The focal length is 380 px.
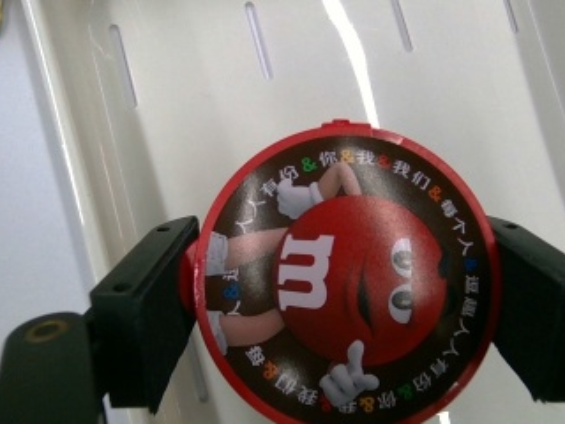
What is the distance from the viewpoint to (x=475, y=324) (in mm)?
70

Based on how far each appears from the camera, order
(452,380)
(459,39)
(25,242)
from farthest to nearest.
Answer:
1. (459,39)
2. (25,242)
3. (452,380)

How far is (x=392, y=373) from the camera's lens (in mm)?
68

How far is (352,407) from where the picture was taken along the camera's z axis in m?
0.068

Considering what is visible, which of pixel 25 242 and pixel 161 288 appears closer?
pixel 161 288

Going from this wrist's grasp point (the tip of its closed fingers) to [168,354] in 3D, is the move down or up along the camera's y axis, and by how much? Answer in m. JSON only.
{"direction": "down", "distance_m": 0.020}

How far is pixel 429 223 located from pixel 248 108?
0.352 feet

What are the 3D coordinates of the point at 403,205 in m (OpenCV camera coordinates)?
(0.023, -0.001, 0.071)

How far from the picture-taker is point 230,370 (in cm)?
7.0

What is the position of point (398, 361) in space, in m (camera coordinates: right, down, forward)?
(0.021, 0.027, 0.068)

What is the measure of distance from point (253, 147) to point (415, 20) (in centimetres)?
9.4

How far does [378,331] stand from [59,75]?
0.153 m

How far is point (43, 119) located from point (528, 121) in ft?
0.676

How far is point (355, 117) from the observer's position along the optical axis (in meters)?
0.162

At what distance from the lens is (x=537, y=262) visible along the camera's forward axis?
0.069 m

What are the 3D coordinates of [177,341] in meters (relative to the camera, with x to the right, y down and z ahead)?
(-0.022, 0.027, 0.081)

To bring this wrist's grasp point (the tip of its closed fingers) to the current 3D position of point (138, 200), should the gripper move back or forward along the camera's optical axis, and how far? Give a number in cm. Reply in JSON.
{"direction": "forward", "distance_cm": 4.0}

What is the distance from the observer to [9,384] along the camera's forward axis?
5.3 centimetres

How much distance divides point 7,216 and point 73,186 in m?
0.026

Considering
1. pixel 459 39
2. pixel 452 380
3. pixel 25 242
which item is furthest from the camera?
pixel 459 39

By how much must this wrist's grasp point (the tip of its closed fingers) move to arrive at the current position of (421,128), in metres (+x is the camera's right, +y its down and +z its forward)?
(0.047, -0.045, 0.053)

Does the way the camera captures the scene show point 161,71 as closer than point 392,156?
No

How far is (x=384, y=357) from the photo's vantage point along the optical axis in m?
0.068

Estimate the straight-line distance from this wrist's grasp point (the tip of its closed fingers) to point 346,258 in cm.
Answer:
4.2

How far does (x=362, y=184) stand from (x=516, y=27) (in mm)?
160

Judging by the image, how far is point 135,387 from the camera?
68 mm

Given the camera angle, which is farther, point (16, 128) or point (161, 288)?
point (16, 128)
